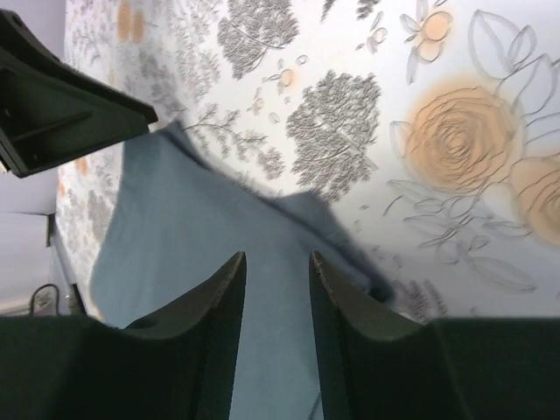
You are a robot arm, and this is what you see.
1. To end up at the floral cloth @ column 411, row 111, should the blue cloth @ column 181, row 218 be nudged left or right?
Right
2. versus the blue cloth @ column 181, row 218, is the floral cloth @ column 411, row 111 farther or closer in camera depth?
Closer
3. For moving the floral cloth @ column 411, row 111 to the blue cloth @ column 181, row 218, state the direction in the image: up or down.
Down
